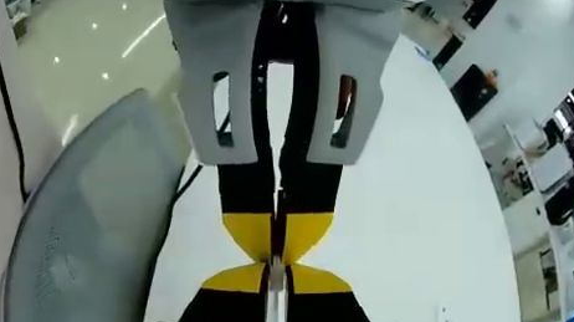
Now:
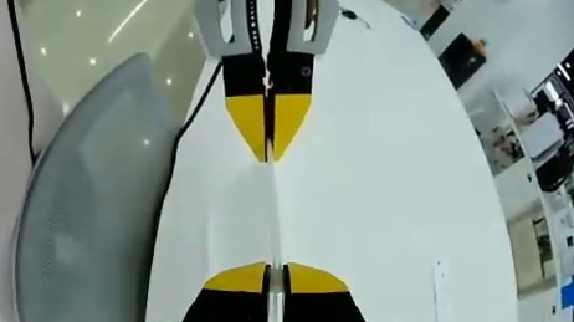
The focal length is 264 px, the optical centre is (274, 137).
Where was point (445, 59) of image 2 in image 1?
[457, 90]
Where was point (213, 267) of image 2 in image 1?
hidden
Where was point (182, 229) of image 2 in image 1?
[179, 270]
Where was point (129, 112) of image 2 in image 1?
[130, 146]
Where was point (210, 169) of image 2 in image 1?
[213, 209]
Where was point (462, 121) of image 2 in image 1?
[473, 154]
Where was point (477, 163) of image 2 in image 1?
[486, 198]
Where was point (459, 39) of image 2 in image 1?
[471, 70]
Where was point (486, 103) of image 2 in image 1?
[497, 136]
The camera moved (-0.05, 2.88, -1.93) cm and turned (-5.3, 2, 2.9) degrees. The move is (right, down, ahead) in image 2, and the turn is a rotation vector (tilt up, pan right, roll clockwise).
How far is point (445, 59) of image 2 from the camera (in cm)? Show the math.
Same point in image 1: (457, 90)
Lens distortion: too large to triangulate
Estimated depth ≈ 229.8 cm
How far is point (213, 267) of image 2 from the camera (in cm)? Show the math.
Same point in image 1: hidden, so can't triangulate
Estimated depth ≈ 33.2 cm
